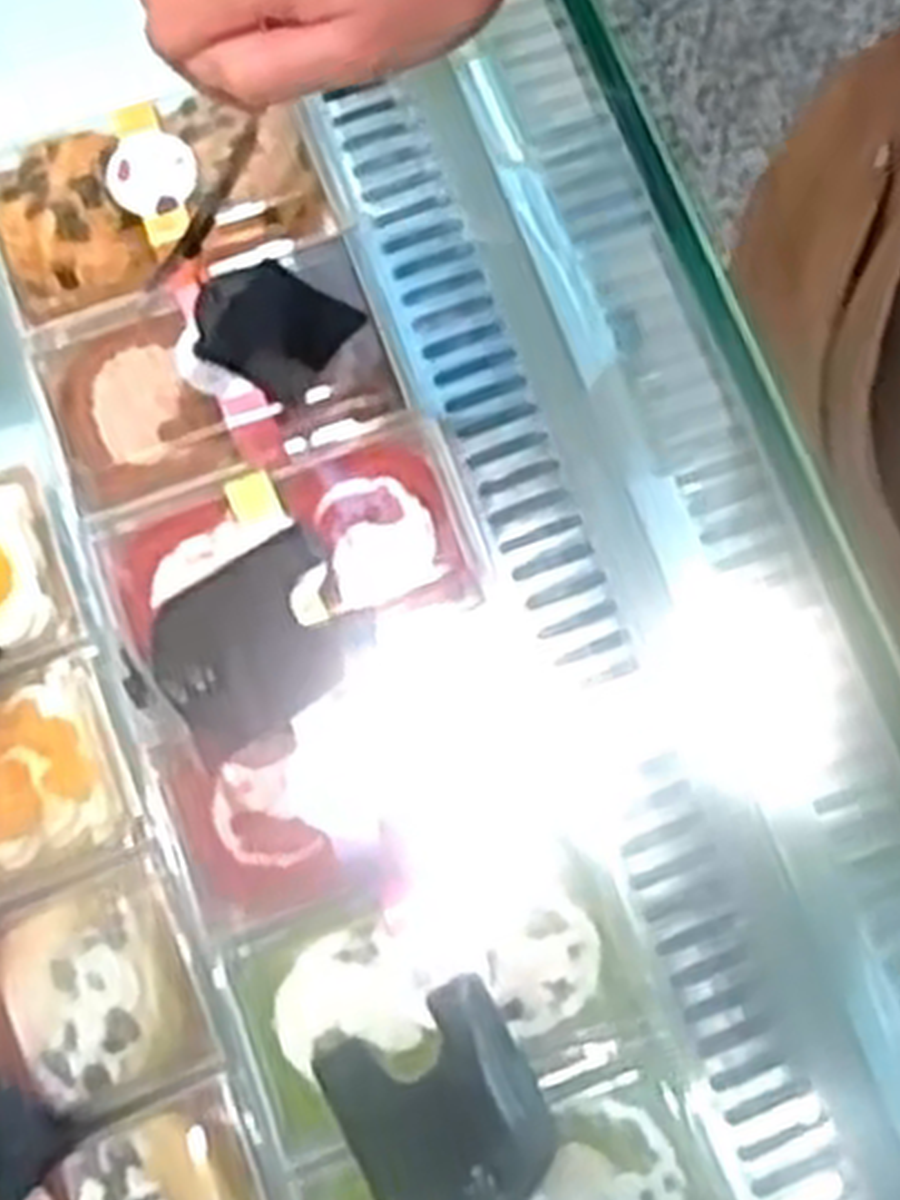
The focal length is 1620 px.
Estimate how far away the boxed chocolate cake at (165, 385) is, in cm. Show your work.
Edges: (60, 444), (378, 329)
True span ≈ 14.5 cm
Apparent span = sqrt((378 - 60)^2 + (444 - 329)^2) = 338 px
Depth = focal length * true span / apparent span = 1620 * 14.5 / 338 = 69.5 cm
